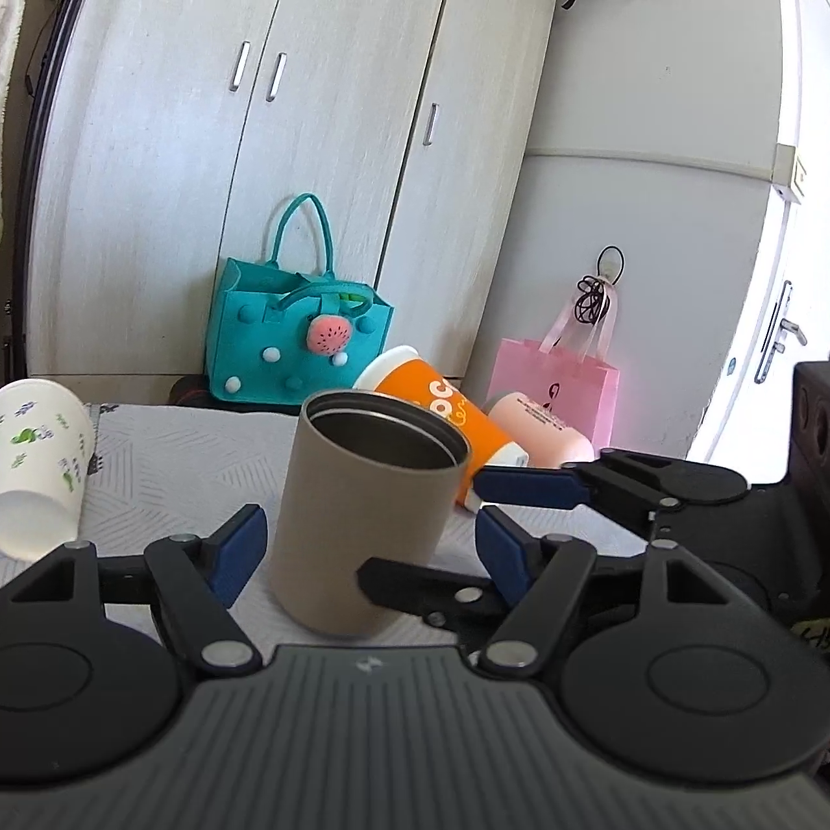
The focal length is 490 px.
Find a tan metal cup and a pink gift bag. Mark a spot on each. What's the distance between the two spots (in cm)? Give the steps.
Tan metal cup: at (376, 466), depth ≈ 17.5 cm
Pink gift bag: at (574, 385), depth ≈ 90.9 cm
Gap across the image ≈ 41.9 cm
Depth gap = 90.9 − 17.5 = 73.4 cm
Distance = √(gap across the image² + depth gap²) = √(41.9² + 73.4²) = 84.5 cm
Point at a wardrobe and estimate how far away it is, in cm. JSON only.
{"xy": [185, 121], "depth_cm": 70.1}
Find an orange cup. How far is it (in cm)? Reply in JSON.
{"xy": [398, 373], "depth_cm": 38.3}
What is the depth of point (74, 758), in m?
0.035
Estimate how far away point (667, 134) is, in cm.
74.7
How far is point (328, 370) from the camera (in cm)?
82.9
